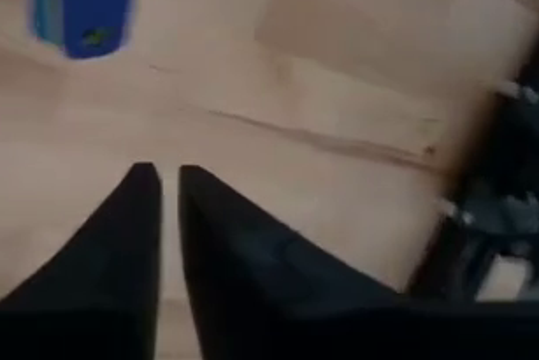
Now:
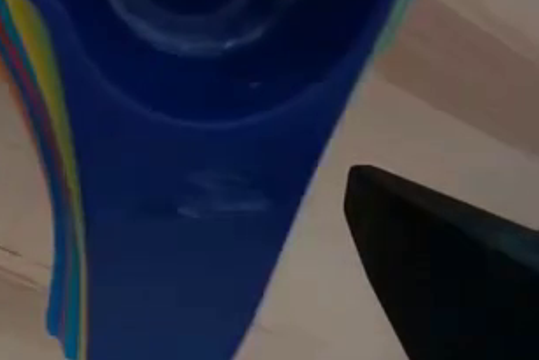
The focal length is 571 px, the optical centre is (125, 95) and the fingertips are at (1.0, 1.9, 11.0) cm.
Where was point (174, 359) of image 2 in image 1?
[98, 9]
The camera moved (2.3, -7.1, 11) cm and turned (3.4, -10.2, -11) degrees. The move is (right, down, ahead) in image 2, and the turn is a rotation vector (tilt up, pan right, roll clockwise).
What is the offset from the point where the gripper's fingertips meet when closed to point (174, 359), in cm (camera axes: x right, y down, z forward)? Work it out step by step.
Same point in image 1: (98, 9)
Lens distortion: small
With the camera's turn undone = (98, 9) rotated by (-3.4, 10.2, 11) degrees = (213, 49)
Parallax in y = 49 - 359 = -310 px
Pixels from centre = 49 - 95 = -46 px
Depth = (focal length * move down - pixels from centre * move ahead) / parallax = (571 * (-7.1) - (-46) * 11) / (-310) = (-4054.1 - (-506)) / (-310) = -3548.1 / (-310) = 11.4 cm
Right of the camera = (x - centre x) * depth / focal length = (174 - 125) * 11.4 / 571 = 1.0 cm
Down from the camera = (y - centre y) * depth / focal length = (359 - 95) * 11.4 / 571 = 5.3 cm
Offset = (right, down, depth) - fingertips = (1.0, 5.3, 11.4) - (1.0, 1.9, 11.0) = (0.0, 3.4, 0.4) cm
Would closing now pinch that exact spot? no
